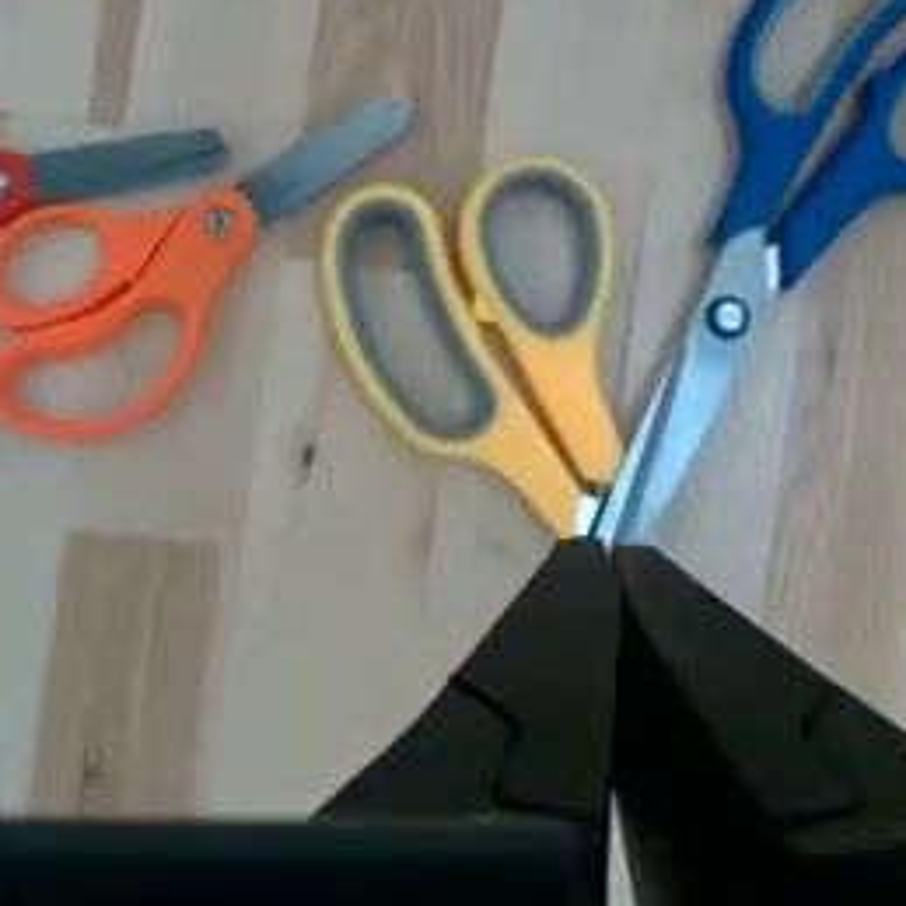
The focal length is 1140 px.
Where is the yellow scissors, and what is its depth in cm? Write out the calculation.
Pixel: (540, 432)
Edges: (345, 356), (597, 344)
Span in pixels = √((597 - 345)² + (356 - 344)²) = 252 px
True span ≈ 6.3 cm
Distance = focal length · true span / span in pixels = 1140 · 6.3 / 252 = 28.5 cm
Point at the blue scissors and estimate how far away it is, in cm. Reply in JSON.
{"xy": [778, 222], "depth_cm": 29.7}
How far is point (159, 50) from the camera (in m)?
0.285
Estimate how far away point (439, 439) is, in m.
0.285
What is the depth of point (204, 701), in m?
0.281
